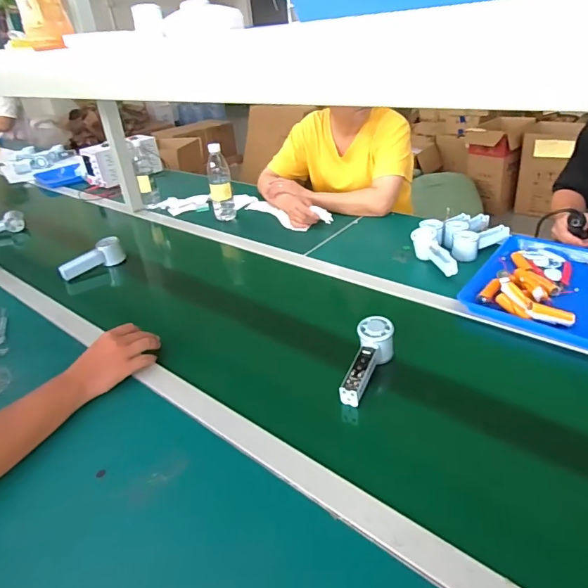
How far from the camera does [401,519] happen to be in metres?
0.507

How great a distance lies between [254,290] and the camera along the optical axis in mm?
1486

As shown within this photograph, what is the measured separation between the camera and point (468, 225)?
1.021 meters

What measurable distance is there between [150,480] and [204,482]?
71 mm

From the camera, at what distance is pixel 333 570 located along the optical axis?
1.616ft

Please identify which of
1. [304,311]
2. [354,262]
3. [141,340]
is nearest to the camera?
[141,340]

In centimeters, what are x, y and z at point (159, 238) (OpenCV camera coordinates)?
(-48.4, -21.0, 158.3)

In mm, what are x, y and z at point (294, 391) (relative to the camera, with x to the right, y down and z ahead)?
(3, 163, 781)

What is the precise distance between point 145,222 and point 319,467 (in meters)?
1.227

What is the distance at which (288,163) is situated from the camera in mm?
1502

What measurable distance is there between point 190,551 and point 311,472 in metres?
0.156

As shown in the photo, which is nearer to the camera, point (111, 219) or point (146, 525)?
point (146, 525)

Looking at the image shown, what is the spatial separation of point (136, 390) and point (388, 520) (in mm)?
436

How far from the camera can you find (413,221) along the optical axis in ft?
3.883

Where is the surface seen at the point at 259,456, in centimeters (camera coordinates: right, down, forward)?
(-4.2, 20.3, 59.1)

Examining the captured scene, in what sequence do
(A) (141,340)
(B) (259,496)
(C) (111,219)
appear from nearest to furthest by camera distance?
(B) (259,496)
(A) (141,340)
(C) (111,219)

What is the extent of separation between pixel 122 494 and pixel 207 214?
969 millimetres

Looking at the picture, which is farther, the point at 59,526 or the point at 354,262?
the point at 354,262

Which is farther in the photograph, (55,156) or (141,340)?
(55,156)

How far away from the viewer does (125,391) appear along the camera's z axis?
2.426 ft

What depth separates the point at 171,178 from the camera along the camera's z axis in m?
1.898

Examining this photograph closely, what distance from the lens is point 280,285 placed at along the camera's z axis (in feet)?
4.728

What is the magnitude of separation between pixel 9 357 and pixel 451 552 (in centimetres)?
79.9
